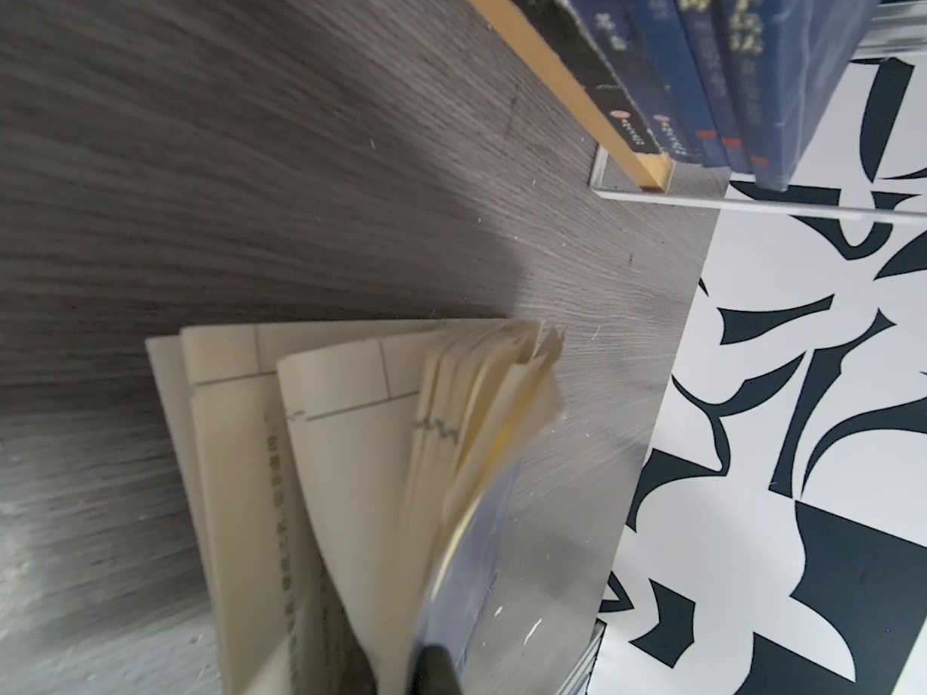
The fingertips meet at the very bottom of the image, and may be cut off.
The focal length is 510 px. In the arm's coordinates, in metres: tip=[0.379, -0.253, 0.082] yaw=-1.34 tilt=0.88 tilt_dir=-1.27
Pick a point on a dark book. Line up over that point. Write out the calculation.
Dark book: pixel (589, 63)
Spot straight below the gripper: (194, 531)
Gap right in the image ≈ 0.096 m
Gap up in the image ≈ 0.104 m
Image right, in the arm's axes = (cos(yaw), sin(yaw)) = (cos(-1.34), sin(-1.34)) = (0.229, -0.973)
Image up, in the arm's axes = (-sin(yaw), cos(yaw)) = (0.973, 0.229)
Move = gap right × image right + gap up × image up = 0.096 × (0.229, -0.973) + 0.104 × (0.973, 0.229) = (0.123, -0.070) m
Goal = tip + move = (0.379, -0.253) + (0.123, -0.070) = (0.502, -0.323) m
Length of the move = √(0.123² + (-0.070)²) = 0.142 m
Lined up already (within 0.02 m)? 0.142 ≥ 0.02, so no
